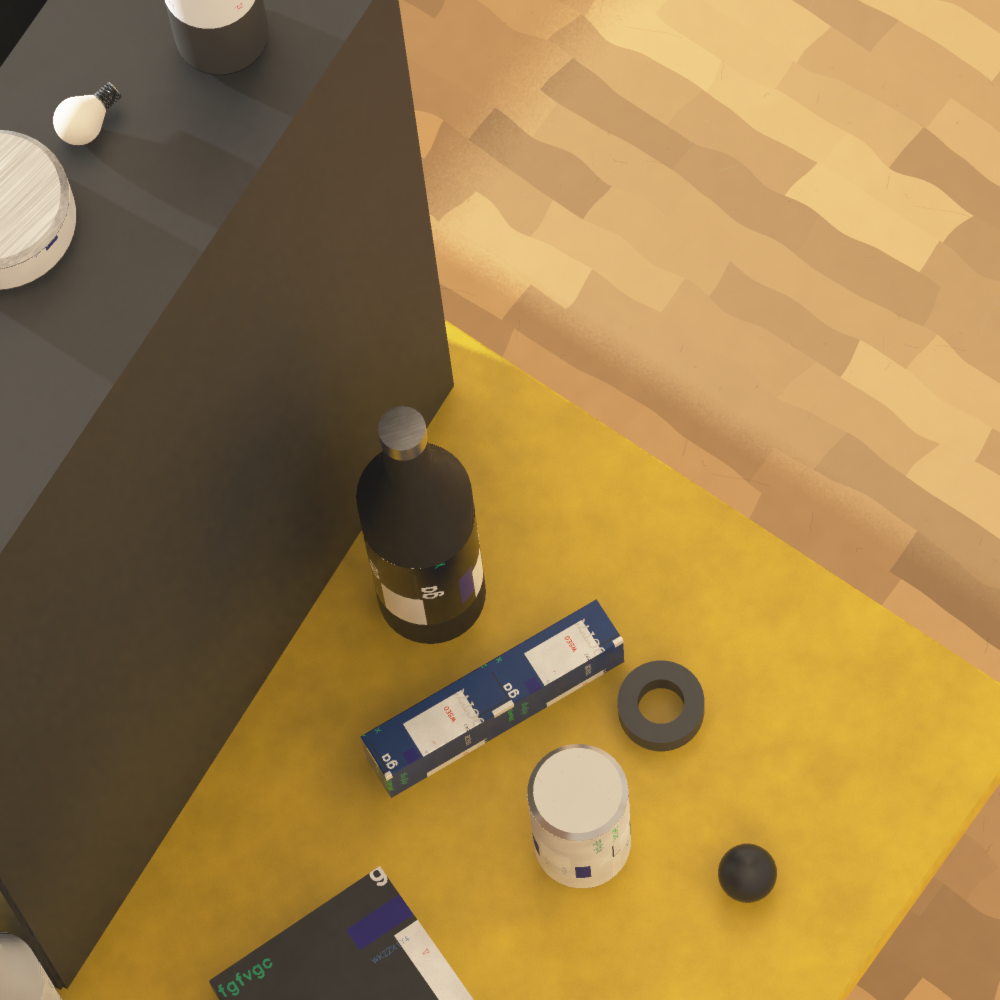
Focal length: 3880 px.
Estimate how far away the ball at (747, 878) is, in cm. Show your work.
Actual size ≈ 3.9 cm
Edges: (747, 843), (747, 902)
Size in pixels = 902 - 843 = 59 px
Distance from the camera = focal length · actual size / size in pixels = 3880 · 3.9 / 59 = 256.5 cm
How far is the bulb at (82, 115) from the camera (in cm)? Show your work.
Actual size ≈ 4.2 cm
Edges: (61, 138), (113, 85)
Size in pixels = √((113 - 61)² + (138 - 85)²) = 74 px
Distance from the camera = focal length · actual size / size in pixels = 3880 · 4.2 / 74 = 220.2 cm
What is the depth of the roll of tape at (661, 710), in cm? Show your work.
Actual size ≈ 6.3 cm
Edges: (661, 660), (661, 750)
Size in pixels = 750 - 660 = 90 px
Distance from the camera = focal length · actual size / size in pixels = 3880 · 6.3 / 90 = 271.6 cm
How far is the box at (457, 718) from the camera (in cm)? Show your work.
Actual size ≈ 19.0 cm
Edges: (373, 768), (614, 627)
Size in pixels = √((614 - 373)² + (768 - 627)²) = 279 px
Distance from the camera = focal length · actual size / size in pixels = 3880 · 19.0 / 279 = 264.2 cm
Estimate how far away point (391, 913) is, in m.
2.60
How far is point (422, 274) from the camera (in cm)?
255.9
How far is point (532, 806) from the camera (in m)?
2.53
